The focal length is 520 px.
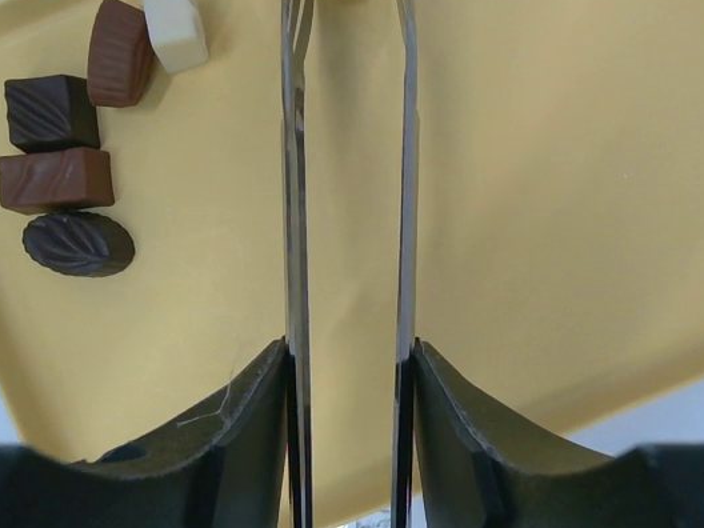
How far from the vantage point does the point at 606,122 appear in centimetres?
19.5

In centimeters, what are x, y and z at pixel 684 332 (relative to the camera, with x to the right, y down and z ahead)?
(12.6, 2.6, 19.4)

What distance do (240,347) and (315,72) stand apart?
107 millimetres

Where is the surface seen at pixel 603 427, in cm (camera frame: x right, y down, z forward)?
(9.7, 6.3, 19.7)

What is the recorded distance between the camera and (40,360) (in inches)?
7.79

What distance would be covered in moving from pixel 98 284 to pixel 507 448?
17.3 cm

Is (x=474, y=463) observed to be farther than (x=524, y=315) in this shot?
No

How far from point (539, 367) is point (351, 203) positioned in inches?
3.72

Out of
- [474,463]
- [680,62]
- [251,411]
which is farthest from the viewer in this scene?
[680,62]

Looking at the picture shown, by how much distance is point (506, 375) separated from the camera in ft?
0.642

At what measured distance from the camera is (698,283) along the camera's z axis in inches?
7.65

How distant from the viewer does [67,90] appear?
18.3 centimetres

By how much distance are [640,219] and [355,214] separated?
10.8 cm

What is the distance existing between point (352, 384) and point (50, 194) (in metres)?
0.127

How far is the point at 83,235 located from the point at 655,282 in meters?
0.210

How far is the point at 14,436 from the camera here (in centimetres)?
20.1

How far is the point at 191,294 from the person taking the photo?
19.7cm

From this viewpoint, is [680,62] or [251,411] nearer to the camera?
[251,411]

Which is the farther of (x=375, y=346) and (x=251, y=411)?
(x=375, y=346)

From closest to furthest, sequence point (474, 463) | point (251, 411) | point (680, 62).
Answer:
point (474, 463) → point (251, 411) → point (680, 62)

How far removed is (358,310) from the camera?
197 millimetres

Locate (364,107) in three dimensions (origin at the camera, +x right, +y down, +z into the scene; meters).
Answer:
(0.005, -0.058, 0.196)

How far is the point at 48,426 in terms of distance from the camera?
195 millimetres
